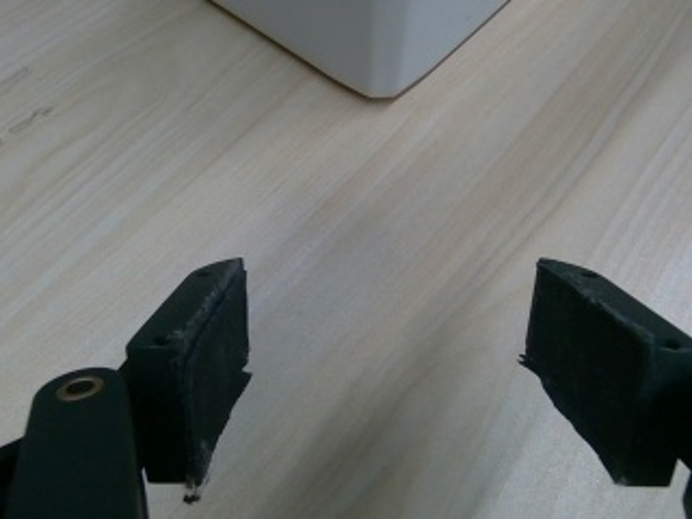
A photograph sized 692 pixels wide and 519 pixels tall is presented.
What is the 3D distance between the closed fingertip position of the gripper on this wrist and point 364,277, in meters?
0.05

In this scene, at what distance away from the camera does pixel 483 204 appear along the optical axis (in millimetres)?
172

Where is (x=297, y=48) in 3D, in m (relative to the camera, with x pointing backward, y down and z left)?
(-0.194, -0.087, 0.020)

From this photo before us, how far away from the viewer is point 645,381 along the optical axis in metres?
0.07

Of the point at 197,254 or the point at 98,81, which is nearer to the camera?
the point at 197,254

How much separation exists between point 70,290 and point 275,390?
0.264 ft

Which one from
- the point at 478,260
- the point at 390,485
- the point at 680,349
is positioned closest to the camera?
the point at 680,349

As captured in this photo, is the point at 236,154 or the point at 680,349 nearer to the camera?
the point at 680,349

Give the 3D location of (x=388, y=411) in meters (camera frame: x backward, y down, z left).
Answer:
(-0.143, 0.047, -0.013)

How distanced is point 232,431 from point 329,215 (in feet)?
0.26

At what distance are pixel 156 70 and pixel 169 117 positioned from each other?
0.03 metres

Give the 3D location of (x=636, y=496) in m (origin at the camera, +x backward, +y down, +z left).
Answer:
(-0.128, 0.065, -0.080)

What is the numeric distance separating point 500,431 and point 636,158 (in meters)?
0.12

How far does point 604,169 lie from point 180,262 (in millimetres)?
161

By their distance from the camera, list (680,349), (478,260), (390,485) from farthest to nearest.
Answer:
(478,260) → (390,485) → (680,349)

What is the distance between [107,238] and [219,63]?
3.56 inches

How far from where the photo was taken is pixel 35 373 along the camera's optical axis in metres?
0.15

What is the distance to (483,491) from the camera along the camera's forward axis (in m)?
0.13

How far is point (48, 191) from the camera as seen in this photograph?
17.9 centimetres

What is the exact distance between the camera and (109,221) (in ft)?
0.56

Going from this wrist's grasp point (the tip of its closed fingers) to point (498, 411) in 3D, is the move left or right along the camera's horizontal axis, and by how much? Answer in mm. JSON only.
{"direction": "right", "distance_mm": 36}

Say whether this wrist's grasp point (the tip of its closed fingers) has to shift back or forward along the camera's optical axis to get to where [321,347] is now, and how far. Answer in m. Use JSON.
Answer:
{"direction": "forward", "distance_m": 0.038}

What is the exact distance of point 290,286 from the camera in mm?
160

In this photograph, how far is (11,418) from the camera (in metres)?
0.14

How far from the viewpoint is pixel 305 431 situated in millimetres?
141

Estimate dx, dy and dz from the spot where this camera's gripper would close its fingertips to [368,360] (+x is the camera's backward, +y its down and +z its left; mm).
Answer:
(-36, 25, 3)
